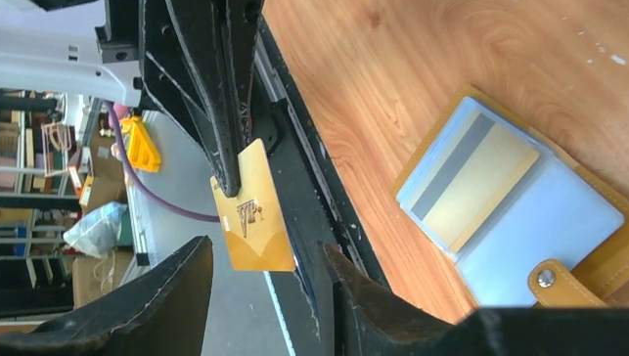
The distance separating the surface at (x=493, y=239) and the surface at (x=44, y=281) is roughly 5.406 metres.
Seen from the camera, of the surface at (x=290, y=74) and the surface at (x=103, y=249) the further one is the surface at (x=103, y=249).
The z-distance from the camera to the surface at (x=589, y=20) is 0.255 metres.
Of the surface at (x=44, y=281) and the surface at (x=493, y=239), the lower depth value goes to the surface at (x=493, y=239).
From where the picture was taken, the surface at (x=425, y=9) is about 0.346 metres away.
distance from the surface at (x=622, y=29) to the surface at (x=103, y=249) is roughly 3.394 metres
